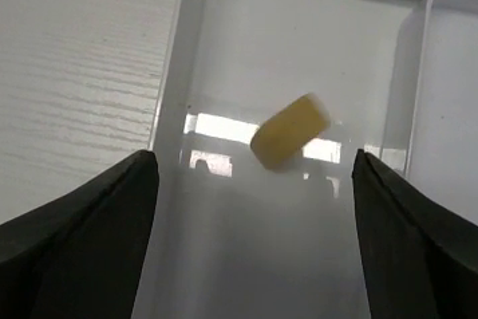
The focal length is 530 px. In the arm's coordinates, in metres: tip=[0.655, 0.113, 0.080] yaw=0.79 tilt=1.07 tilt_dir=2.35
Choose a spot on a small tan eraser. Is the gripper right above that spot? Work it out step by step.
Small tan eraser: pixel (280, 138)
Spot straight below the gripper: (258, 175)
Gap right in the image ≈ 0.009 m
Gap up in the image ≈ 0.013 m
Image right, in the arm's axes = (cos(yaw), sin(yaw)) = (cos(0.79), sin(0.79)) = (0.704, 0.710)
Image up, in the arm's axes = (-sin(yaw), cos(yaw)) = (-0.710, 0.704)
Move = gap right × image right + gap up × image up = 0.009 × (0.704, 0.710) + 0.013 × (-0.710, 0.704) = (-0.003, 0.016) m
New position = tip + move = (0.655, 0.113) + (-0.003, 0.016) = (0.652, 0.129) m
Distance to move = √((-0.003)² + 0.016²) = 0.016 m
Lined up (within 0.02 m)? 0.016 < 0.02, so yes
